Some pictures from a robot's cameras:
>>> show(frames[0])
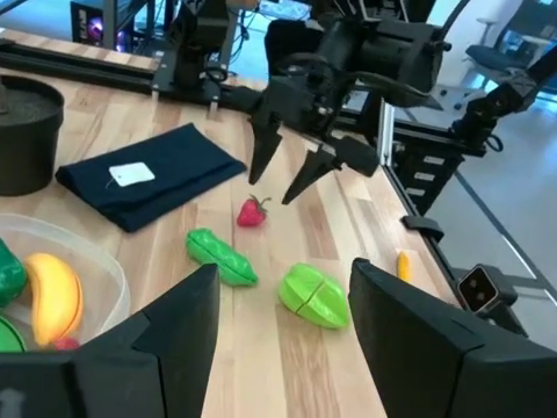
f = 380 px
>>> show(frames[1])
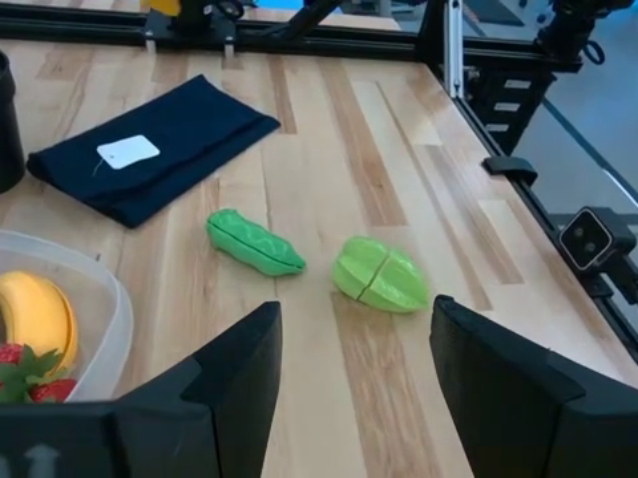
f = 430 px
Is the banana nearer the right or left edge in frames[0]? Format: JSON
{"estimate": "left"}

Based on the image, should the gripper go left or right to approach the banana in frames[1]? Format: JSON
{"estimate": "left"}

